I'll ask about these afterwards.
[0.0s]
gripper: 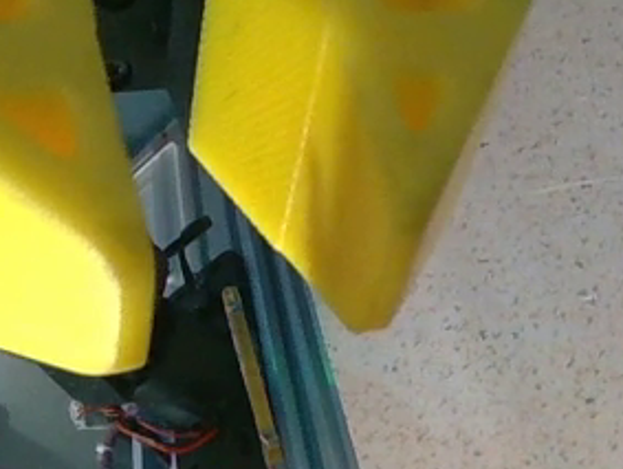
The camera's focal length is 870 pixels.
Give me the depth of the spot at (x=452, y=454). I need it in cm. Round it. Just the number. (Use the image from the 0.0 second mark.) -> 40
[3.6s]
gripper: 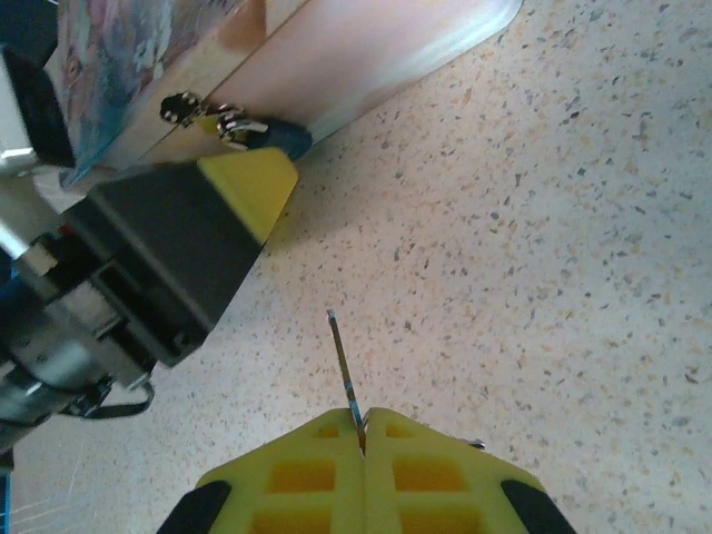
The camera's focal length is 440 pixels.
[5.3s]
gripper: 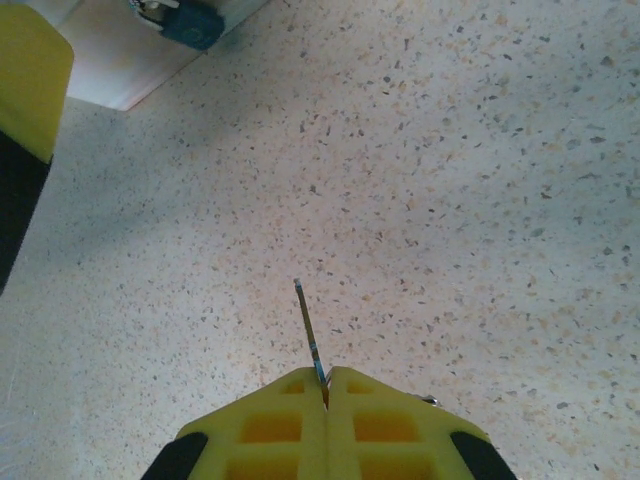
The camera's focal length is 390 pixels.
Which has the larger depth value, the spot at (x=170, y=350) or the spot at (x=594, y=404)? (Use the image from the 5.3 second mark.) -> spot at (x=170, y=350)
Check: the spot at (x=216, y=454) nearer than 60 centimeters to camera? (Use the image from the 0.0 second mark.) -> yes
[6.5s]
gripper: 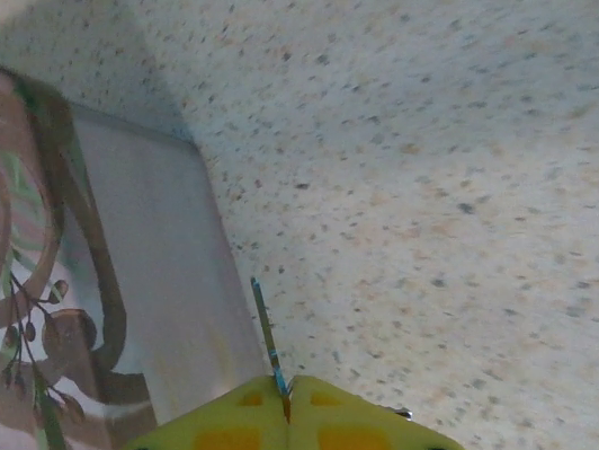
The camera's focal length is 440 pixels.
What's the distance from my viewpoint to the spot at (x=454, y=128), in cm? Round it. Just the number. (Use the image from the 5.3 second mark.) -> 15
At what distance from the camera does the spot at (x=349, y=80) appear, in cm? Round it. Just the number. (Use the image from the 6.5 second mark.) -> 16
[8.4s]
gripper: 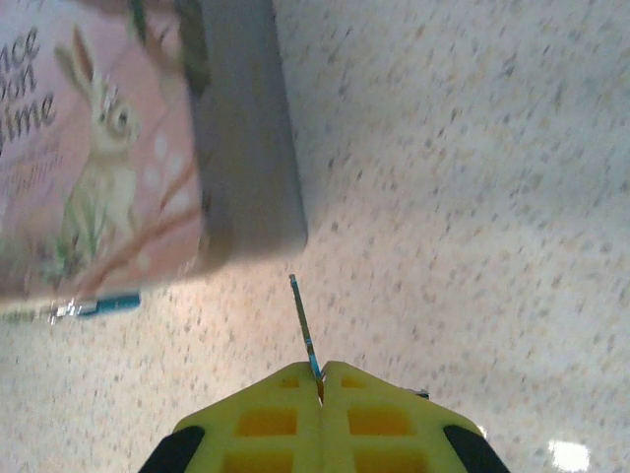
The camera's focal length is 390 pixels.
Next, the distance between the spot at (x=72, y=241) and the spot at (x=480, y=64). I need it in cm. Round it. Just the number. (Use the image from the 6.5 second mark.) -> 13
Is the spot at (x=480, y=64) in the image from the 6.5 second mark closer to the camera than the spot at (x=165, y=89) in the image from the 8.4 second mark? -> no
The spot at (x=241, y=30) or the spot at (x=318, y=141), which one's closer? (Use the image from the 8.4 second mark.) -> spot at (x=241, y=30)
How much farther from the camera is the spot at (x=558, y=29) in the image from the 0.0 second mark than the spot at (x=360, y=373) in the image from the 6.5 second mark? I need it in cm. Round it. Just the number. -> 34
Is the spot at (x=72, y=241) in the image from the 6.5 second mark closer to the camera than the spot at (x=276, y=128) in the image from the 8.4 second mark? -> yes
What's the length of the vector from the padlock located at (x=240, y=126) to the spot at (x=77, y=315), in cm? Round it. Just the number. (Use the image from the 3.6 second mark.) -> 10
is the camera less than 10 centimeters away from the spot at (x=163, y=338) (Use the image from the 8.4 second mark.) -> no
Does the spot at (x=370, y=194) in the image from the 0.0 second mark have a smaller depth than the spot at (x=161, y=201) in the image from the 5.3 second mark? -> yes
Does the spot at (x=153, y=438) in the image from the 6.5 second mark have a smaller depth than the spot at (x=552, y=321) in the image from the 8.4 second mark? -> yes
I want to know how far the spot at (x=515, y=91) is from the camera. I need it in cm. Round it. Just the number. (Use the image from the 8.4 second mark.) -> 16
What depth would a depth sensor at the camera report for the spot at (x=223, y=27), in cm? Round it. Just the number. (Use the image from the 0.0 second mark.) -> 11
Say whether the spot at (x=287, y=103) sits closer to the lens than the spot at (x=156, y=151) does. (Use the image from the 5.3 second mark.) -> yes
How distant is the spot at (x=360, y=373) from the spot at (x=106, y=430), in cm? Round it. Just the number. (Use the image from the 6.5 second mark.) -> 9
